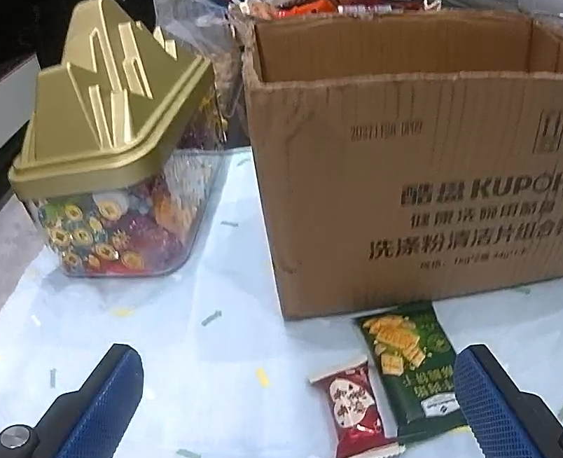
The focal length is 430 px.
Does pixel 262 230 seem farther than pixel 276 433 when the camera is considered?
Yes

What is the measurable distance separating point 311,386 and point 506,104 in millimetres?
179

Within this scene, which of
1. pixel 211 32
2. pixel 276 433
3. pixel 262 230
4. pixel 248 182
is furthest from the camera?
pixel 211 32

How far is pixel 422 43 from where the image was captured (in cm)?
29.3

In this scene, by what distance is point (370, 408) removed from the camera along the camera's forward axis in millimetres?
197

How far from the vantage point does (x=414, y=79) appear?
0.550ft

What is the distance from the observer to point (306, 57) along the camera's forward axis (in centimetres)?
29.9

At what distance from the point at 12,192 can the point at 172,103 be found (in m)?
1.346

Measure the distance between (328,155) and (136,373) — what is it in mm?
125

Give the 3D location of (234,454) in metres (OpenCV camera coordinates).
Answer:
(-0.025, 0.117, 0.201)

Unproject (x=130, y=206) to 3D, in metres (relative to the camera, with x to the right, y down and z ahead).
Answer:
(-0.101, -0.015, 0.277)

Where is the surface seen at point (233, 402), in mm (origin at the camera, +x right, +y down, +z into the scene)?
(-27, 97, 227)

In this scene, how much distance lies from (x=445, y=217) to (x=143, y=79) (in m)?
0.228

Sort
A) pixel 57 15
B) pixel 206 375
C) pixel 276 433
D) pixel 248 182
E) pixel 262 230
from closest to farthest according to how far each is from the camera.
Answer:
1. pixel 276 433
2. pixel 206 375
3. pixel 262 230
4. pixel 248 182
5. pixel 57 15

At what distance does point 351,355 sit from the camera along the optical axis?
0.242 m

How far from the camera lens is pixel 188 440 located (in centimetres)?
21.0

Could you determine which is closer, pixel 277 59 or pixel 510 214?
pixel 510 214

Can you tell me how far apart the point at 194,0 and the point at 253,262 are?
458 millimetres

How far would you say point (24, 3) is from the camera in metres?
1.294

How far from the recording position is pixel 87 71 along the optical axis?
25.7 cm

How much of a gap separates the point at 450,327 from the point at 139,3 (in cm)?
211.0

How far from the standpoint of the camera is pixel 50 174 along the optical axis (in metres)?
0.256

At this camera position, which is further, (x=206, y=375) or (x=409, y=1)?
(x=409, y=1)
